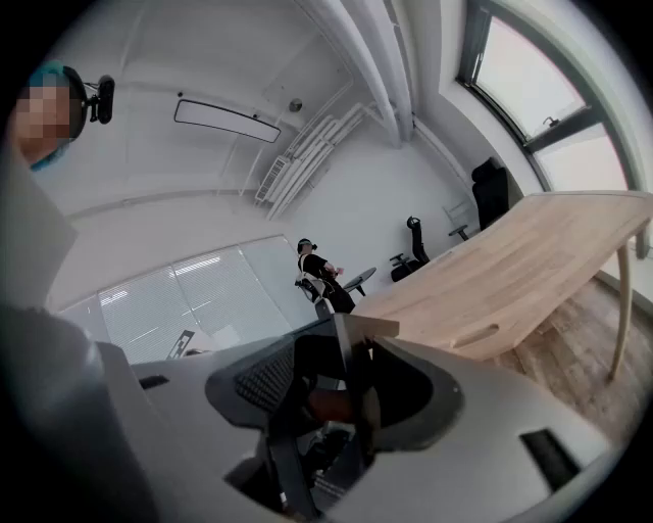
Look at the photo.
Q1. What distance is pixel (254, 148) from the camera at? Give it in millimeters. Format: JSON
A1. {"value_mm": 2153}

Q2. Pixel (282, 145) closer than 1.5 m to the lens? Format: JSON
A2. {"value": false}

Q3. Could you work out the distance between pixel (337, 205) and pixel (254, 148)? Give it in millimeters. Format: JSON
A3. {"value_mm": 1821}

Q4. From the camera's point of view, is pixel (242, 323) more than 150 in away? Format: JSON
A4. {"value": false}

